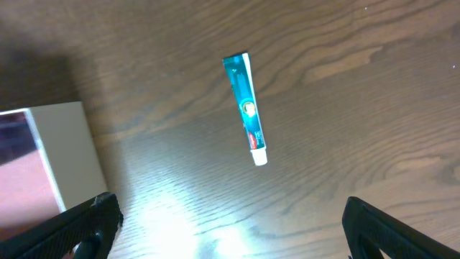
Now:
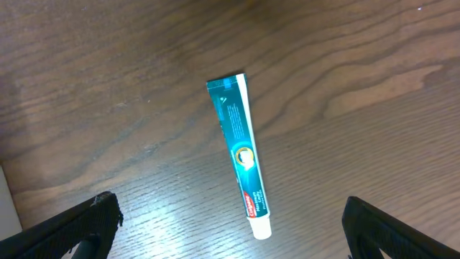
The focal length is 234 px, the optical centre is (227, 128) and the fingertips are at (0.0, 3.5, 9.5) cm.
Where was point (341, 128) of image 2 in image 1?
[314, 91]
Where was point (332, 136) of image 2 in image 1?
[307, 97]
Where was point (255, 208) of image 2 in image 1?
[256, 142]
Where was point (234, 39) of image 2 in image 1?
[240, 29]
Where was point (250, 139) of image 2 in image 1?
[252, 97]
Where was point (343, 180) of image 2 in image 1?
[316, 128]
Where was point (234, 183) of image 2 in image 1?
[241, 129]
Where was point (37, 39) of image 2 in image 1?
[110, 30]
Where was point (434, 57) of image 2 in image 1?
[377, 41]
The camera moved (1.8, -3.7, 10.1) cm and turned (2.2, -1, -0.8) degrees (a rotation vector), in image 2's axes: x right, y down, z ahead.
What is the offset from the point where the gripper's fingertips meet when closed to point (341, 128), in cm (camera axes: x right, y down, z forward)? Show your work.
In image 1: (314, 91)
Lens distortion: small
With the camera's turn undone = (314, 91) rotated by (-2.2, 1, 0.8) degrees = (319, 101)
Shift in y = 101 − 128 = -27 px
Pixels from centre = 101 − 128 = -27 px
Depth = (focal length × move down − pixels from centre × move ahead) ÷ shift = (234 × (-3.7) − (-27) × 10.1) ÷ (-27) = (-865.8 − (-272.7)) ÷ (-27) = -593.1 ÷ (-27) = 22.0 cm
Right of the camera = (x − centre x) × depth ÷ focal length = (341 − 227) × 22.0 ÷ 234 = 10.7 cm
Down from the camera = (y − centre y) × depth ÷ focal length = (128 − 128) × 22.0 ÷ 234 = 0.0 cm
Offset = (right, down, depth) − fingertips = (10.7, 0.0, 22.0) − (0.0, 3.5, 9.5) = (10.7, -3.5, 12.5) cm
Would closing now pinch that exact spot? no
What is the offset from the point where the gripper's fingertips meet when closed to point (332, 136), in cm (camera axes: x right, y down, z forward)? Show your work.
In image 1: (307, 97)
Lens distortion: small
With the camera's turn undone = (307, 97) rotated by (-2.2, 1, 0.8) degrees = (312, 107)
Shift in y = 107 − 136 = -29 px
Pixels from centre = 107 − 128 = -21 px
Depth = (focal length × move down − pixels from centre × move ahead) ÷ shift = (234 × (-3.7) − (-21) × 10.1) ÷ (-29) = (-865.8 − (-212.1)) ÷ (-29) = -653.7 ÷ (-29) = 22.5 cm
Right of the camera = (x − centre x) × depth ÷ focal length = (332 − 227) × 22.5 ÷ 234 = 10.1 cm
Down from the camera = (y − centre y) × depth ÷ focal length = (136 − 128) × 22.5 ÷ 234 = 0.8 cm
Offset = (right, down, depth) − fingertips = (10.1, 0.8, 22.5) − (0.0, 3.5, 9.5) = (10.1, -2.7, 13.0) cm
Would closing now pinch that exact spot? no
